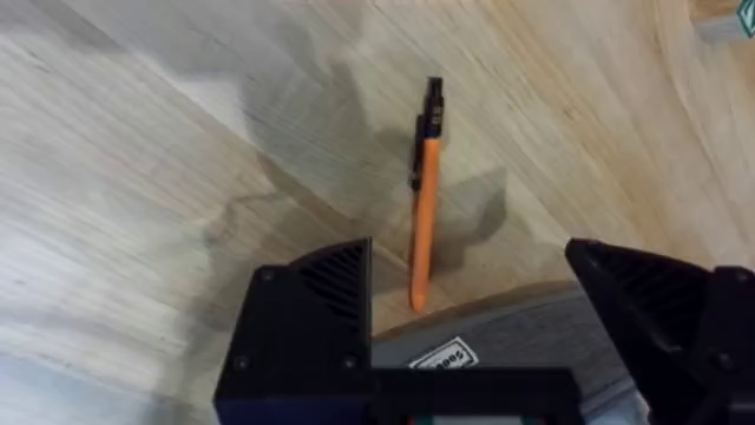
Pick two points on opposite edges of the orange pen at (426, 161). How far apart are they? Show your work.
True size ≈ 14.4 cm
Endpoints: (415, 311), (433, 76)
Size in pixels = √((433 − 415)² + (311 − 76)²) = 236 px
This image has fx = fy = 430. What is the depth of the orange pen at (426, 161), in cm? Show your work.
Depth = focal length × true size ÷ size in pixels = 430 × 14.4 ÷ 236 = 26.2 cm
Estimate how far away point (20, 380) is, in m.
0.203
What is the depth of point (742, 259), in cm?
44.0
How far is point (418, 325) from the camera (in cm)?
29.0
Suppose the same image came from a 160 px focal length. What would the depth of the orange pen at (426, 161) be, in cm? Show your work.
Depth = focal length × true size ÷ size in pixels = 160 × 14.4 ÷ 236 = 9.8 cm
